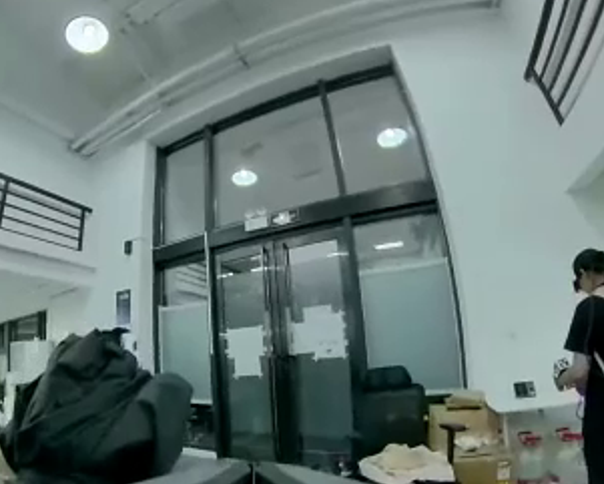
depth reading for the spot at (3, 217): 2.87 m.
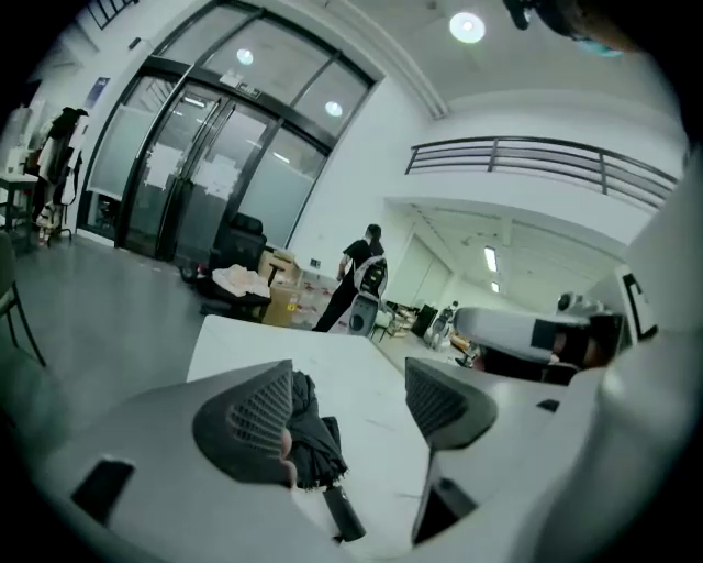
depth reading for the spot at (291, 212): 2.42 m.
